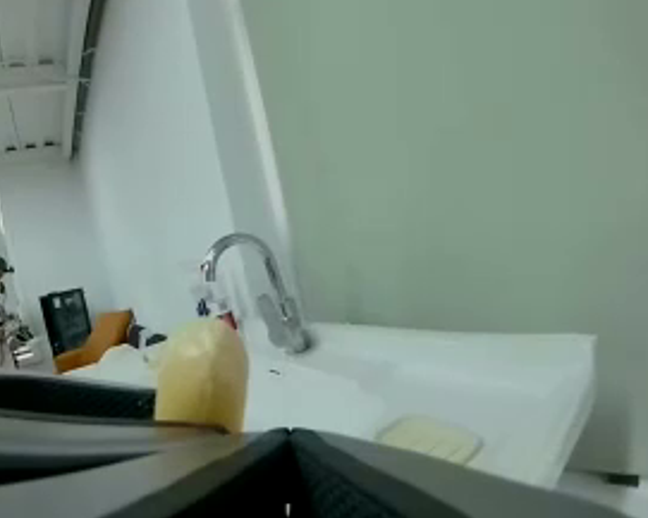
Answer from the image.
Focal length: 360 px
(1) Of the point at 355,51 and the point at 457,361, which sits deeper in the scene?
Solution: the point at 355,51
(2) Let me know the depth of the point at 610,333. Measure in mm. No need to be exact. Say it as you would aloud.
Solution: five hundred eleven millimetres
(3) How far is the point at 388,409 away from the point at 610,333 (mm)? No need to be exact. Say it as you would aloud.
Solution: four hundred one millimetres
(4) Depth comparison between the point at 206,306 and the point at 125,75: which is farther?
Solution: the point at 125,75
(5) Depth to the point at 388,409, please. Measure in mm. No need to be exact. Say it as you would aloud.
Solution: four hundred thirty-four millimetres
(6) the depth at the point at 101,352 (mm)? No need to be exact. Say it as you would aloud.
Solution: two thousand two hundred ninety-three millimetres
